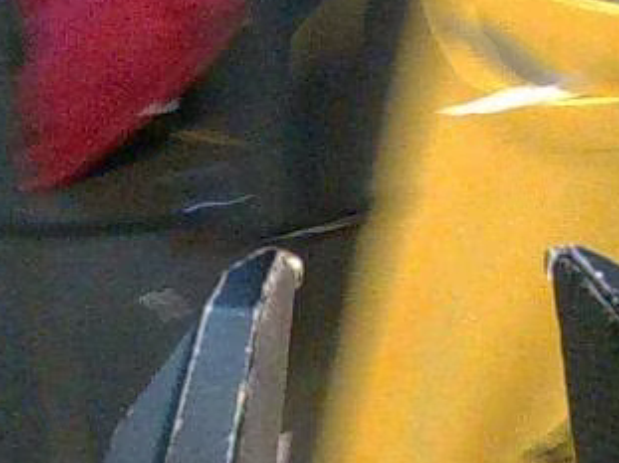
* **viewer distance to pixel (112, 448) (centimeters):** 8
* **pixel (562, 279) or pixel (580, 90) farther away:** pixel (580, 90)
* **pixel (572, 360) depth (centimeters):** 10
* **farther object (pixel (289, 265) | pixel (206, 362)):** pixel (289, 265)
